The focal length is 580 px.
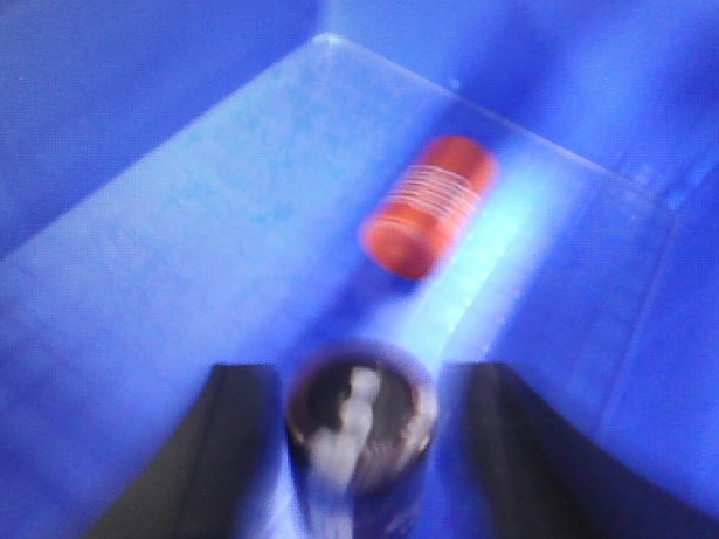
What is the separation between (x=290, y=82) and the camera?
0.42 meters

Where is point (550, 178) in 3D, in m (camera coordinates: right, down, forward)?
(0.133, -0.064, 0.405)

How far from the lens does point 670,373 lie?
0.27 m

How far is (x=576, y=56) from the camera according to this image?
0.36 m

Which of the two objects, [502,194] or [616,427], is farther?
[502,194]

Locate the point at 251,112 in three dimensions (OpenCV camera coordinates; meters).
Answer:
(-0.074, -0.108, 0.398)

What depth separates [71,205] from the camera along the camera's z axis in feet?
1.07

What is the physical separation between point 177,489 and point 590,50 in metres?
0.36

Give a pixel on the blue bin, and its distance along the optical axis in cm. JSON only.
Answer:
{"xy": [194, 255], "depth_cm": 33.1}

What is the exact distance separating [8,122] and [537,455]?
0.27m

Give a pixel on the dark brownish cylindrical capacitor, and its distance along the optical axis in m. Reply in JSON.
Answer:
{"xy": [361, 436], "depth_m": 0.114}

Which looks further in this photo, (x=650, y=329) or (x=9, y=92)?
(x=650, y=329)

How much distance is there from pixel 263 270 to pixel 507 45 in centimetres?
21.9

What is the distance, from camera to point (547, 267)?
14.21 inches

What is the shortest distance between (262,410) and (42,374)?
22.9cm

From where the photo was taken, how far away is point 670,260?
0.37 meters

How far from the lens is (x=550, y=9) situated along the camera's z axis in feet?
1.14

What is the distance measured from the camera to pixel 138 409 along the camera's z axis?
0.919 ft

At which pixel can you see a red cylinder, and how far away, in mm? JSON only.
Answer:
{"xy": [429, 204], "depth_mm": 314}

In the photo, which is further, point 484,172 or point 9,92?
point 484,172
